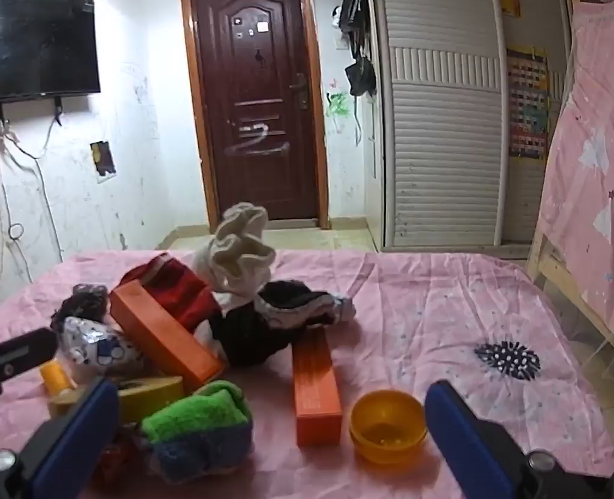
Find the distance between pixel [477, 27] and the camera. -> I'd say 5.4 ft.
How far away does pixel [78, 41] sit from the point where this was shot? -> Pixel [78, 41] sits about 4.2 ft away.
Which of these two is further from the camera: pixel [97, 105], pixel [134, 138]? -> Pixel [134, 138], by depth.
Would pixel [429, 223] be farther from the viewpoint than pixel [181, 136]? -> No.
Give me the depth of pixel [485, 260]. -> The camera is 1.2 ft from pixel [485, 260].
